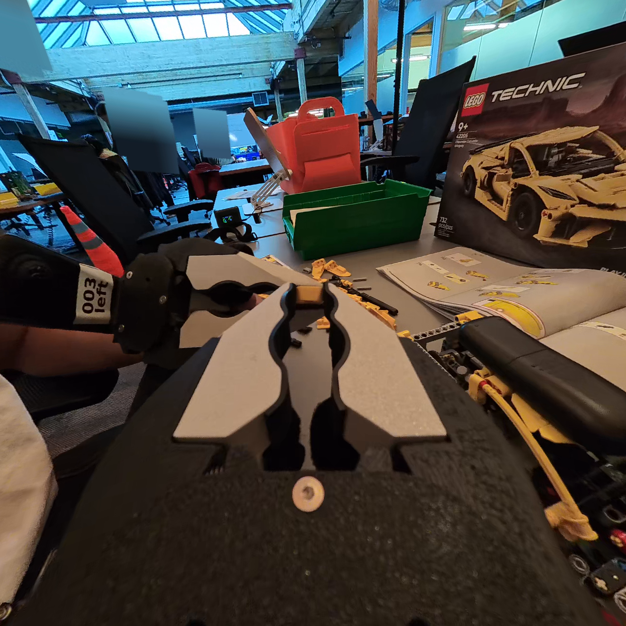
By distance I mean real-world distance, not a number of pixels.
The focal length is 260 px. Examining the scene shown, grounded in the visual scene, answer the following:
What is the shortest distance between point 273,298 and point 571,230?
473 millimetres

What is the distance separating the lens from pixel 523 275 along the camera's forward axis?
0.38 metres

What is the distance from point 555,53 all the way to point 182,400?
5.27 meters

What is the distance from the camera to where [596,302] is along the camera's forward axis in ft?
0.96

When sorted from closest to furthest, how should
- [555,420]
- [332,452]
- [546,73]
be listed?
[555,420]
[332,452]
[546,73]

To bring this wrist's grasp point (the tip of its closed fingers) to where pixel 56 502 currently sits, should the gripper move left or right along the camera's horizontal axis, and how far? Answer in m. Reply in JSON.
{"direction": "left", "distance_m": 0.238}

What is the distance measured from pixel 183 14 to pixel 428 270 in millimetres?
7298

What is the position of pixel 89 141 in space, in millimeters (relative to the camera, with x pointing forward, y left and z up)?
(3395, 2893, 2215)

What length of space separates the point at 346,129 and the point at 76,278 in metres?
1.05

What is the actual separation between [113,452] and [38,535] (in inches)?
10.79

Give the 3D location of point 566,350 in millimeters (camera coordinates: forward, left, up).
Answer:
(241, -232, -34)

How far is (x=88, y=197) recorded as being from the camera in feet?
2.88

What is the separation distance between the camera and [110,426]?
43.07 inches

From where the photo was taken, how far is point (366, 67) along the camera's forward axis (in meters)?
4.28

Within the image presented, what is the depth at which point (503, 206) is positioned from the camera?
1.447 ft

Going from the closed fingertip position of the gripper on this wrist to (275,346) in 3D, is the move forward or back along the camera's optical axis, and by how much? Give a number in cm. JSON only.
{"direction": "back", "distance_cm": 5.7}

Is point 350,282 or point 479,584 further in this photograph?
point 350,282

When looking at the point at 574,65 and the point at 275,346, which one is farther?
the point at 574,65

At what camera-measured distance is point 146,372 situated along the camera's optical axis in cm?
29.4

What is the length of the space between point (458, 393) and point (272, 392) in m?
0.05

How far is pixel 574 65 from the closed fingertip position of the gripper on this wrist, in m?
0.47

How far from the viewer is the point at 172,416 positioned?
68 millimetres

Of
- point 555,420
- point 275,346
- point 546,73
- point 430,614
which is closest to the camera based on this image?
point 430,614

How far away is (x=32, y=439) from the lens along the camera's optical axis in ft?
0.79

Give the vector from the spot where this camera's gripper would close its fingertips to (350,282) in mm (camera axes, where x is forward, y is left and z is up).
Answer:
(286, -63, 35)

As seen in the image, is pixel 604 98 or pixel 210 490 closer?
pixel 210 490

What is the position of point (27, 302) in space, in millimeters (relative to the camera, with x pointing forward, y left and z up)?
(137, 148, 6)
